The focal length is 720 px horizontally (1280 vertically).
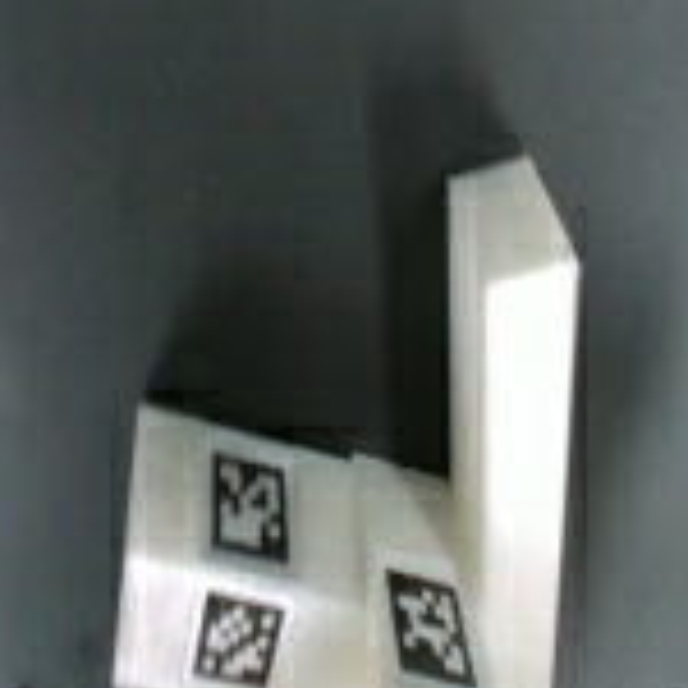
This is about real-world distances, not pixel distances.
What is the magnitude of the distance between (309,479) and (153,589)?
0.153 ft

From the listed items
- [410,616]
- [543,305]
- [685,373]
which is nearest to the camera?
[543,305]

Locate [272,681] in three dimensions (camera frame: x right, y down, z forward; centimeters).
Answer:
(-1.8, 4.9, 18.6)

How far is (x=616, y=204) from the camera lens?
19.6 centimetres

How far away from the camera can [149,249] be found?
0.180 m

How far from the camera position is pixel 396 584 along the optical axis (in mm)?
188

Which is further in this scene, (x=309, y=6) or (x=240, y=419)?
(x=240, y=419)

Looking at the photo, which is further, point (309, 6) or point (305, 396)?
point (305, 396)

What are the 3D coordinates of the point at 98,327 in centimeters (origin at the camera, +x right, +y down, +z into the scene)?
(-6.4, -0.2, 18.5)

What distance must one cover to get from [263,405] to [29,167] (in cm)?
6.9

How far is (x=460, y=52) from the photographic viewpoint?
0.177 m

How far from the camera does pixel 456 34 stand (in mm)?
175

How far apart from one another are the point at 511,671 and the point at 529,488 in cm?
3.5

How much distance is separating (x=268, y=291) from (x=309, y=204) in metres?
0.018

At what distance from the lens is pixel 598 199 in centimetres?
19.5

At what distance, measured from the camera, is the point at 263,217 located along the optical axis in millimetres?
182

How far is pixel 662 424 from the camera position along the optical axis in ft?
0.729

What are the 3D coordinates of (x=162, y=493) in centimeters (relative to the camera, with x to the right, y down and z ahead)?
(-4.5, 2.1, 17.7)

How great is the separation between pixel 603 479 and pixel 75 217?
0.158 meters

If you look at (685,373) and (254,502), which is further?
(685,373)

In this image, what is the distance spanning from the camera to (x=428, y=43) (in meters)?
0.175

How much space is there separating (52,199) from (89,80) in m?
0.020

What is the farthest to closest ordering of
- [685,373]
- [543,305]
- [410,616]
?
[685,373]
[410,616]
[543,305]
